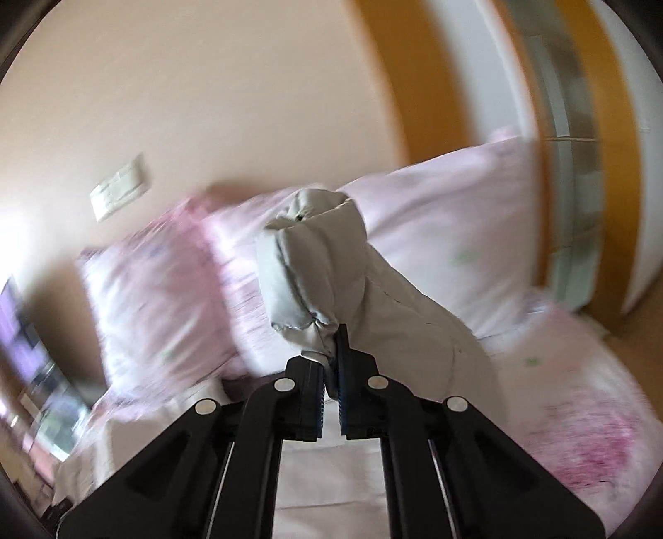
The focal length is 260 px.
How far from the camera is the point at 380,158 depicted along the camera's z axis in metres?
0.413

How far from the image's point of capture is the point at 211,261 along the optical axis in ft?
1.413

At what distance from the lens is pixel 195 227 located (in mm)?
381

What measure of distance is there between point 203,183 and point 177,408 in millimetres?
428

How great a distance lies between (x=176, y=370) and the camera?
394 mm

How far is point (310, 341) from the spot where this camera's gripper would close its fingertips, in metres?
0.034

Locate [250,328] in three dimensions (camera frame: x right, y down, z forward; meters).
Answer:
(-0.127, 0.095, 0.389)

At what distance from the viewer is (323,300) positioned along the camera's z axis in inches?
3.90

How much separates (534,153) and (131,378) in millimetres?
1041

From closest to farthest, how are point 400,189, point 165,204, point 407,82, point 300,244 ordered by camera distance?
point 300,244 → point 400,189 → point 407,82 → point 165,204

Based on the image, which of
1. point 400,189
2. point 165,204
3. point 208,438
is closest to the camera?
point 208,438

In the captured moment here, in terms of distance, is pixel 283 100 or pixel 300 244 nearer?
pixel 300 244

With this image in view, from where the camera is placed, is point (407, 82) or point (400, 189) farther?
point (407, 82)

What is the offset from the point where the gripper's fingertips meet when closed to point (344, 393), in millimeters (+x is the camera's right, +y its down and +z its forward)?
(4, 2, -57)

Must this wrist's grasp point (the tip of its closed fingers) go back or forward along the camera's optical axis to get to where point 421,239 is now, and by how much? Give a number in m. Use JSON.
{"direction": "forward", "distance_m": 0.170}

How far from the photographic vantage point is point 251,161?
1.320 ft

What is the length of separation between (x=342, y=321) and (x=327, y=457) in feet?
0.895

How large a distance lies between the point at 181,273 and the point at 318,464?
37.7cm

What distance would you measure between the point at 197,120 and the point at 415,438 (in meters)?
0.509

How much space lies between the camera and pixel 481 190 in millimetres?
292

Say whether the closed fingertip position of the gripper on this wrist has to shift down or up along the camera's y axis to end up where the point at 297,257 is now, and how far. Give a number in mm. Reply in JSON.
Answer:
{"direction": "up", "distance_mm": 41}

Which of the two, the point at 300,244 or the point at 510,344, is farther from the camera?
the point at 510,344

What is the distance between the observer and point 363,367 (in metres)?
0.084

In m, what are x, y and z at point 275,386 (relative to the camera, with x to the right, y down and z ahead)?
(-0.017, 0.037, 0.073)

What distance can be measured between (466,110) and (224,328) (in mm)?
626

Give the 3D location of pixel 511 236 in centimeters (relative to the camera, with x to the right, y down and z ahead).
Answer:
(26.1, -4.7, 29.9)

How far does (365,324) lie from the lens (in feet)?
0.370
